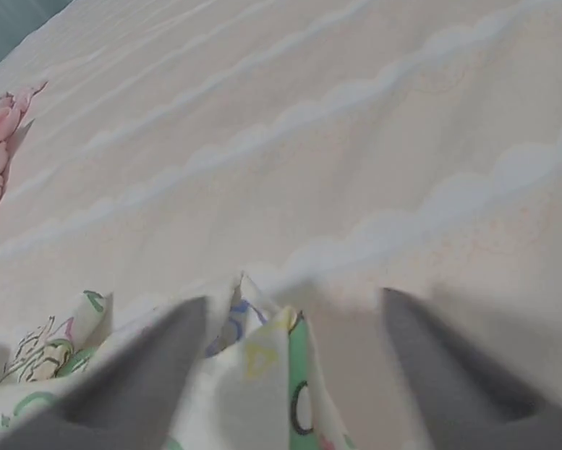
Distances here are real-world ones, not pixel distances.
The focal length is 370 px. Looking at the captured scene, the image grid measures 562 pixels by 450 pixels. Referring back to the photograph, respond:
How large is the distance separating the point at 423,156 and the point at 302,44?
121mm

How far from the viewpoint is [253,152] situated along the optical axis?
0.190 meters

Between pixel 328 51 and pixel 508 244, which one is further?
pixel 328 51

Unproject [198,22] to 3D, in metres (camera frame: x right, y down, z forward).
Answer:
(-0.081, -0.189, 0.316)

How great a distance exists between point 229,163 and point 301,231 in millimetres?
64

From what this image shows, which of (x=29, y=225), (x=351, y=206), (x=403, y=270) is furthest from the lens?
(x=29, y=225)

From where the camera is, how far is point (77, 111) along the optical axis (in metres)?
0.359

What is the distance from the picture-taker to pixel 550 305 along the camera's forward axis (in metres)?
0.099

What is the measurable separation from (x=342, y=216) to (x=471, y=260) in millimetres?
52

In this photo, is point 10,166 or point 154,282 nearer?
point 154,282

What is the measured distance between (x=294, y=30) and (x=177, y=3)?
0.807 ft

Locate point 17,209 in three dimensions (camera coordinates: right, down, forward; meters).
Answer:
(-0.242, -0.001, 0.310)

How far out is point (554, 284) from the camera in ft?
0.328

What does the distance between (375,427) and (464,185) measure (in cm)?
8.4

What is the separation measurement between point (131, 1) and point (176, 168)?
1.649 ft

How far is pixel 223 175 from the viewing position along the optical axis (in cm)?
19.3

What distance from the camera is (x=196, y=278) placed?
172 mm

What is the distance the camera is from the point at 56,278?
22.5 centimetres

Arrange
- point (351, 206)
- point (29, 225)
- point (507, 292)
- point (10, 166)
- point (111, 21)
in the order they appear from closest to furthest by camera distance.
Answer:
point (507, 292)
point (351, 206)
point (29, 225)
point (10, 166)
point (111, 21)

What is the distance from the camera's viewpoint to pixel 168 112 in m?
0.254

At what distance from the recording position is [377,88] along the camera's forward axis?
0.547 feet

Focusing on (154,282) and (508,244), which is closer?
(508,244)

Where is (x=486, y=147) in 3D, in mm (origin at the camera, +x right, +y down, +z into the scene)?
(77, -25, 128)
